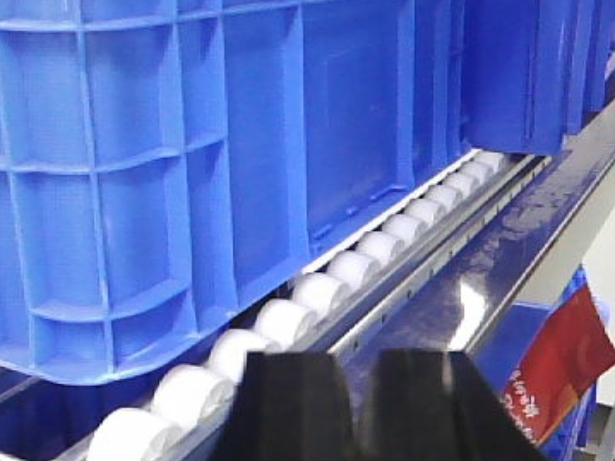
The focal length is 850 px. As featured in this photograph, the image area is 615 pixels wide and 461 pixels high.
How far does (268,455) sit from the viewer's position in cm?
8.9

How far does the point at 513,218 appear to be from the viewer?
1.497 feet

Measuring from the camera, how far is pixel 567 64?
0.642 metres

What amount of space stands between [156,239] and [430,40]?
0.939ft

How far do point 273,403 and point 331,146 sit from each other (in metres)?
0.355

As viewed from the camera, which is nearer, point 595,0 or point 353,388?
point 353,388

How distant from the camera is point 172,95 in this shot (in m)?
0.316

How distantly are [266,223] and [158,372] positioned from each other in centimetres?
8.3

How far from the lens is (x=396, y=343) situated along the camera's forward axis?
344 mm

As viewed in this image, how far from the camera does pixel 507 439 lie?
8.8cm

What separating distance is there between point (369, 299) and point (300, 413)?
1.173 feet

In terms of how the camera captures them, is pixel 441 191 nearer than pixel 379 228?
No

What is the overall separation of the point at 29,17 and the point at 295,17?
137mm

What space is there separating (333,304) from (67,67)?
194 mm

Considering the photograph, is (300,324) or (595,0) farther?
(595,0)

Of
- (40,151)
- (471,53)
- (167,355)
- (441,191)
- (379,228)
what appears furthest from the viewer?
(471,53)

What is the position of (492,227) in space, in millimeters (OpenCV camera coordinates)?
(98, -2, 442)

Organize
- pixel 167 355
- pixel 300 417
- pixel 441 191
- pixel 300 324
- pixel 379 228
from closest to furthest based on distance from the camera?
pixel 300 417, pixel 167 355, pixel 300 324, pixel 379 228, pixel 441 191

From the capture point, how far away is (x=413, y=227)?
518mm

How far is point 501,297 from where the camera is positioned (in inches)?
14.29

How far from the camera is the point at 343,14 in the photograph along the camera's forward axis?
429mm

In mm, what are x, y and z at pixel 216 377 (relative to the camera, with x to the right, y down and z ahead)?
(-36, 60, 349)

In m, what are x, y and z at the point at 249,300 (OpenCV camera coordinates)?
(-0.025, 0.031, 0.381)
